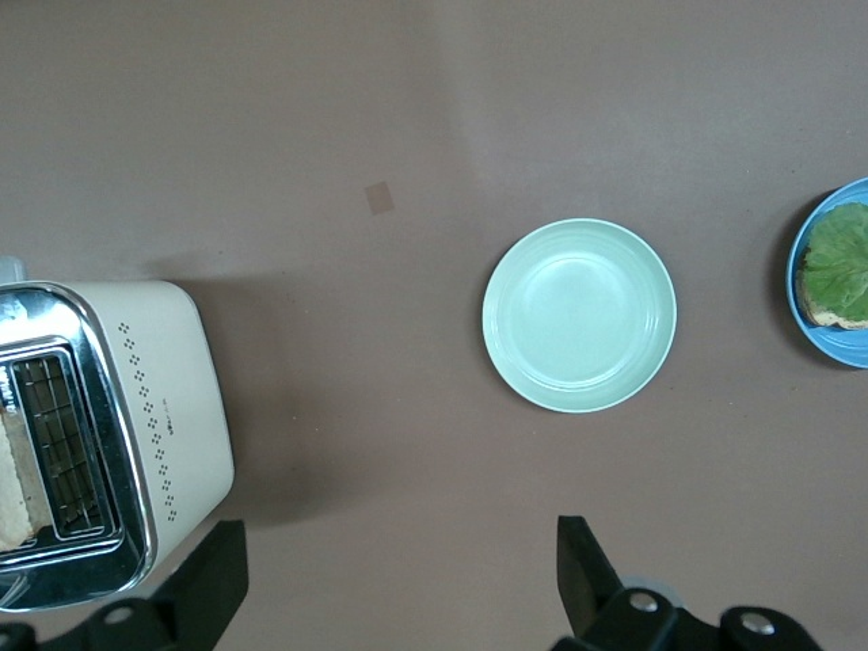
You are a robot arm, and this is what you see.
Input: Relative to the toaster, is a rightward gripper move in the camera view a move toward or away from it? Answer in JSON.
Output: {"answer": "away from"}
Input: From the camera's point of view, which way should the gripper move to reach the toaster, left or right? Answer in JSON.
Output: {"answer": "left"}
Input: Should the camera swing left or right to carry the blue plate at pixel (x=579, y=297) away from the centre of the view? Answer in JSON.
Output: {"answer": "left"}
